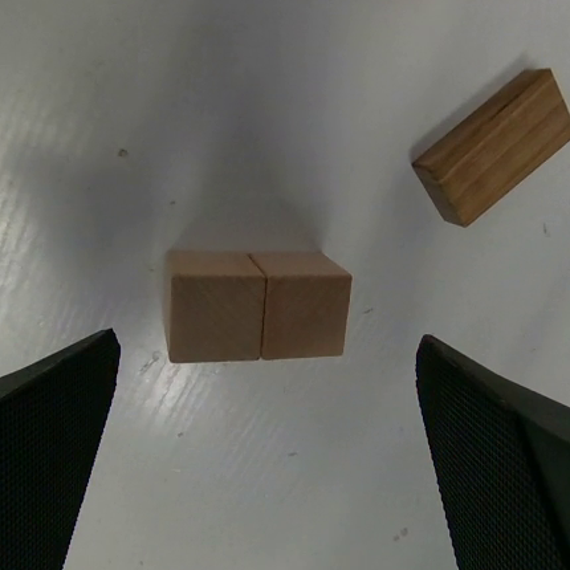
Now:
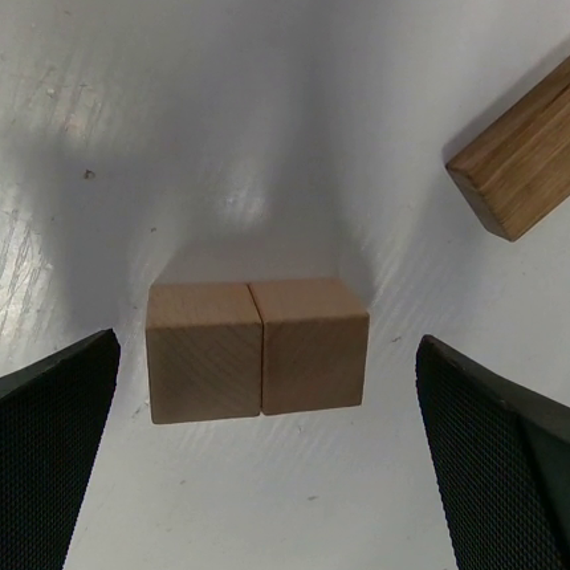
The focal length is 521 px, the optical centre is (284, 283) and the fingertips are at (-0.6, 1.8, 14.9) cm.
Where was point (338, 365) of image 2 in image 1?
[325, 317]
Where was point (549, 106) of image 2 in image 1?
[493, 118]
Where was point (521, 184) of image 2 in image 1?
[471, 180]
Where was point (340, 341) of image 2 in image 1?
[327, 296]
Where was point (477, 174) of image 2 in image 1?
[437, 169]
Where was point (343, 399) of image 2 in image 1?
[329, 347]
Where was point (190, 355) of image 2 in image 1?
[205, 302]
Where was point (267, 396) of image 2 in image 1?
[266, 342]
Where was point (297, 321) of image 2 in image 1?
[294, 277]
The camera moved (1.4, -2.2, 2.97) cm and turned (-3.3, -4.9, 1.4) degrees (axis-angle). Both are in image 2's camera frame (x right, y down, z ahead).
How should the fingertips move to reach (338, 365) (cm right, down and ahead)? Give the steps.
In image 1: (325, 317)
Lens distortion: small
Without the rotation = (325, 317) rotated by (3.3, 4.9, -1.4) degrees = (371, 286)
Disparity in y = 286 - 365 = -79 px
Pixels from centre = 286 - 283 = 3 px
Depth = (focal length * move down - pixels from centre * move ahead) / disparity = (521 * (-2.2) - 3 * 2.97) / (-79) = (-1146.2 - 8.91) / (-79) = -1155.11 / (-79) = 14.6 cm
Right of the camera = (x - centre x) * depth / focal length = (338 - 284) * 14.6 / 521 = 1.5 cm
Down from the camera = (y - centre y) * depth / focal length = (365 - 283) * 14.6 / 521 = 2.3 cm
Offset = (right, down, depth) - fingertips = (1.5, 2.3, 14.6) - (-0.6, 1.8, 14.9) = (2.1, 0.5, -0.3) cm
Would the fingertips close on that exact spot? maybe
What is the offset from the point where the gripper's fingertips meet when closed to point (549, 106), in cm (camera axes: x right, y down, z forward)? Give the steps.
In image 1: (493, 118)
Lens distortion: small
Without the rotation = (493, 118) rotated by (3.3, 4.9, -1.4) degrees = (547, 71)
Disparity in y = 71 - 106 = -35 px
Pixels from centre = 71 - 283 = -212 px
Depth = (focal length * move down - pixels from centre * move ahead) / disparity = (521 * (-2.2) - (-212) * 2.97) / (-35) = (-1146.2 - (-629.64)) / (-35) = -516.56 / (-35) = 14.8 cm
Right of the camera = (x - centre x) * depth / focal length = (549 - 284) * 14.8 / 521 = 7.5 cm
Down from the camera = (y - centre y) * depth / focal length = (106 - 283) * 14.8 / 521 = -5.0 cm
Offset = (right, down, depth) - fingertips = (7.5, -5.0, 14.8) - (-0.6, 1.8, 14.9) = (8.1, -6.8, -0.1) cm
Would the fingertips close on that exact spot? no
